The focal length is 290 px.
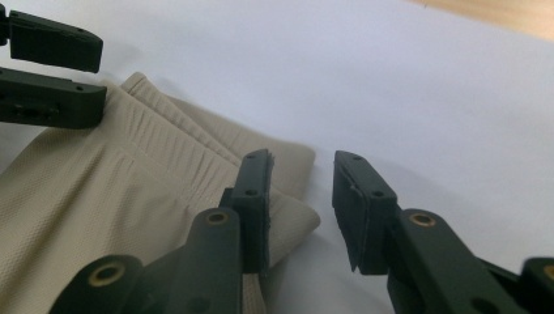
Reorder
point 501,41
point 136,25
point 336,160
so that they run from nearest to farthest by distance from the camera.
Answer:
point 336,160 → point 501,41 → point 136,25

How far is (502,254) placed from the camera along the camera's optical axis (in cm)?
10.3

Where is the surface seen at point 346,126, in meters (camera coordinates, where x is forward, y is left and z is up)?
(0.141, -0.035, 0.015)

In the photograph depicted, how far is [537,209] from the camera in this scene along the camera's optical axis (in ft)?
0.362

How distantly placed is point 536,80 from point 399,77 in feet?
0.213

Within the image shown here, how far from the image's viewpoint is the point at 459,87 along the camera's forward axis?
144mm

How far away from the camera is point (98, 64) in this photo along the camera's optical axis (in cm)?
16.9

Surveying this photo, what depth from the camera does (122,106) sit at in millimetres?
142

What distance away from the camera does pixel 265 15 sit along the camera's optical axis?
194 millimetres

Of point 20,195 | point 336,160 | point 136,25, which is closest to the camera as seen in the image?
point 336,160

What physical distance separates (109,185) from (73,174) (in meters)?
0.021

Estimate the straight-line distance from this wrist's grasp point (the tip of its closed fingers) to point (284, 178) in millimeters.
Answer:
6

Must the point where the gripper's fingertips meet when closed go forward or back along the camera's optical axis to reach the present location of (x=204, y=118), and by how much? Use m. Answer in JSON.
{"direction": "forward", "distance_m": 0.026}

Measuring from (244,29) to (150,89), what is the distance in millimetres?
79

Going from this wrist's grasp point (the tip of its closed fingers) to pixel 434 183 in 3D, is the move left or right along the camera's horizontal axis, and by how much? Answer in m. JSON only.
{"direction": "right", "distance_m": 0.058}

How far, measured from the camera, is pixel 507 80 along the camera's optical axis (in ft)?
0.469

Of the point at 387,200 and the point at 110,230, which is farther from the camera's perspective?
the point at 110,230

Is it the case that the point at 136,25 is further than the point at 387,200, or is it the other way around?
the point at 136,25

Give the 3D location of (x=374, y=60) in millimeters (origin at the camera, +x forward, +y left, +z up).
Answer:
(161, -55, 54)

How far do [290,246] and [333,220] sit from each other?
0.020 metres

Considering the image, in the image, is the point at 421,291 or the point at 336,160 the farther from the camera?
the point at 336,160

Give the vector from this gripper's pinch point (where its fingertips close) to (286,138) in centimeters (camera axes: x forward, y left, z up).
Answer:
(2.7, 0.4, 1.6)

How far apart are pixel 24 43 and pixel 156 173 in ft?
0.371

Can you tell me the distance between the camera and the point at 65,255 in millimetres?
100

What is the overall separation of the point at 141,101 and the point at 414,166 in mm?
135

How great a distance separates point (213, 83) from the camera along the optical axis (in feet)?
0.549

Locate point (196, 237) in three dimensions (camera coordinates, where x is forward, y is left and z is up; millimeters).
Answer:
(61, 17, -17)
